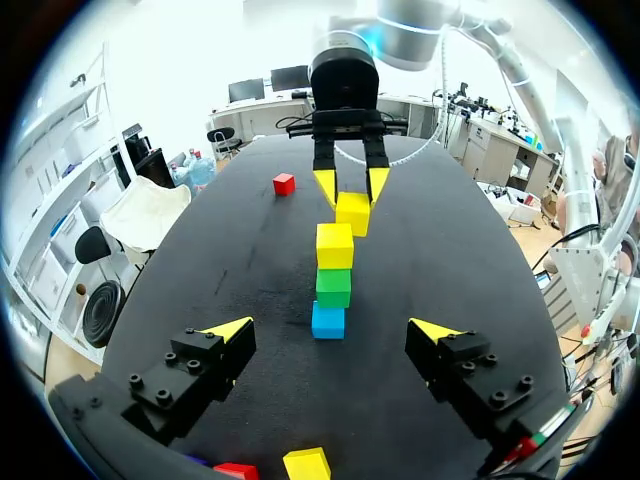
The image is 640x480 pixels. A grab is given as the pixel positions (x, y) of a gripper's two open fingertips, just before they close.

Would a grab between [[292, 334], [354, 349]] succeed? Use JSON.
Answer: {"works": false, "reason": "misses"}

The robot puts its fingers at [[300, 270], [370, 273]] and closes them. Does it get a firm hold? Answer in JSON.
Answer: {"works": true}

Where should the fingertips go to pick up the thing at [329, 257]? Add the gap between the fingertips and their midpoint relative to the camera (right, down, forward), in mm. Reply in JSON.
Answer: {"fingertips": [[305, 275], [363, 280]], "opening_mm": 53, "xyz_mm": [4, 31, 189]}

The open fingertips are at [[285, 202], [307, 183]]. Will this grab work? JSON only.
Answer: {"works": false, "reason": "misses"}

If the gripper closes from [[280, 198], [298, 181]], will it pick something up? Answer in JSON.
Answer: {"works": true}

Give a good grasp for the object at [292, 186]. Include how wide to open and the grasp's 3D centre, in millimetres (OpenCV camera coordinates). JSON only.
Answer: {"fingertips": [[269, 191], [300, 185]], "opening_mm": 63, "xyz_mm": [-87, -110, 397]}

